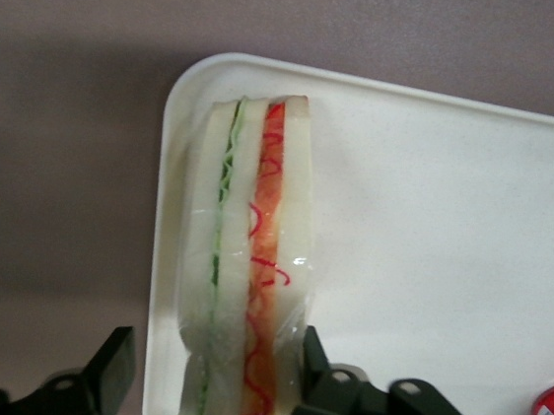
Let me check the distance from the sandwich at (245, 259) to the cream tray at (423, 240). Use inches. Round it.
5 in.
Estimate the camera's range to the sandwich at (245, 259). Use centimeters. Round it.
13 cm.
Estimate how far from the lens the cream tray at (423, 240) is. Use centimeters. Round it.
22 cm.
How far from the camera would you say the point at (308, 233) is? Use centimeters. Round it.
14 cm.
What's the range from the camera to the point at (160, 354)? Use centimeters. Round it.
24 cm.
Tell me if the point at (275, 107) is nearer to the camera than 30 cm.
Yes.
